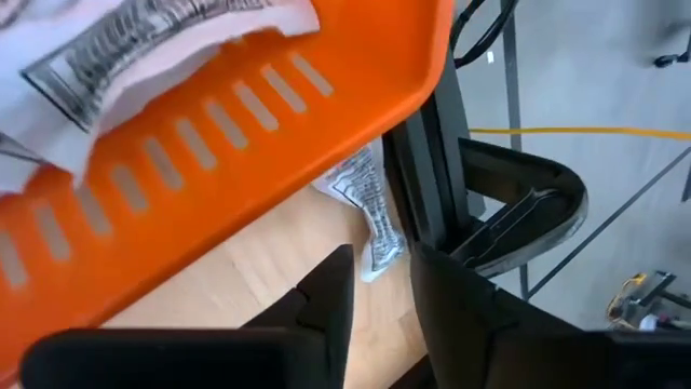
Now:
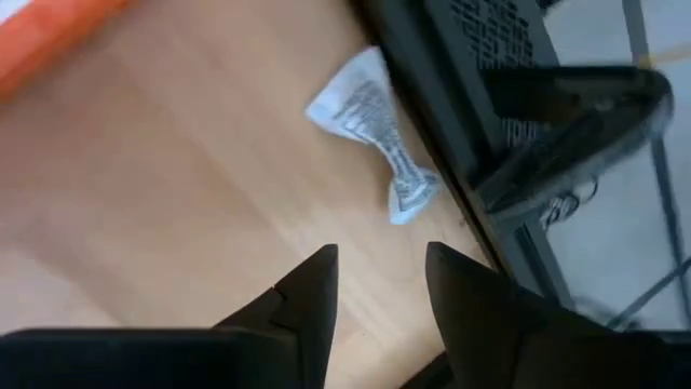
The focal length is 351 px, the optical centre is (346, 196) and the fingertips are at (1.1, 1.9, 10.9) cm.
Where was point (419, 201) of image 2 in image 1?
[388, 263]
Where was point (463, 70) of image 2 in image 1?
[448, 146]
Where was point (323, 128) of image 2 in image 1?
[317, 186]
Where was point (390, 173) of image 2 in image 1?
[367, 236]
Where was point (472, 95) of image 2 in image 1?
[451, 171]
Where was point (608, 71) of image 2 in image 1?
[542, 164]
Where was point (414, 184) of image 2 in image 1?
[389, 247]
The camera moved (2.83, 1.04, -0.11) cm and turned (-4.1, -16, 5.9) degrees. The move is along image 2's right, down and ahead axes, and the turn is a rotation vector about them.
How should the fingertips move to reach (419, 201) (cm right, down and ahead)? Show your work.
Match in image 1: (388, 263)
Lens distortion: small
With the camera's turn undone = (388, 263) rotated by (4.1, 16, -5.9) degrees = (499, 231)
Parallax in x = 499 - 419 = 80 px
Pixels from centre = 499 - 346 = 153 px
Depth = (focal length * move right - pixels from centre * move ahead) / parallax = (351 * 2.83 - 153 * (-0.11)) / 80 = (993.33 - (-16.83)) / 80 = 1010.16 / 80 = 12.6 cm
Right of the camera = (x - centre x) * depth / focal length = (419 - 346) * 12.6 / 351 = 2.6 cm
Down from the camera = (y - centre y) * depth / focal length = (201 - 196) * 12.6 / 351 = 0.2 cm
Offset = (right, down, depth) - fingertips = (2.6, 0.2, 12.6) - (1.1, 1.9, 10.9) = (1.5, -1.7, 1.7) cm
Between the fingers? no
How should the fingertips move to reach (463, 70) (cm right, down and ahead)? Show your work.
Match in image 1: (448, 146)
Lens distortion: small
With the camera's turn undone = (448, 146) rotated by (4.1, 16, -5.9) degrees = (561, 94)
Parallax in x = 561 - 463 = 98 px
Pixels from centre = 561 - 346 = 215 px
Depth = (focal length * move right - pixels from centre * move ahead) / parallax = (351 * 2.83 - 215 * (-0.11)) / 98 = (993.33 - (-23.65)) / 98 = 1016.98 / 98 = 10.4 cm
Right of the camera = (x - centre x) * depth / focal length = (463 - 346) * 10.4 / 351 = 3.5 cm
Down from the camera = (y - centre y) * depth / focal length = (70 - 196) * 10.4 / 351 = -3.7 cm
Offset = (right, down, depth) - fingertips = (3.5, -3.7, 10.4) - (1.1, 1.9, 10.9) = (2.4, -5.6, -0.5) cm
Between the fingers? no
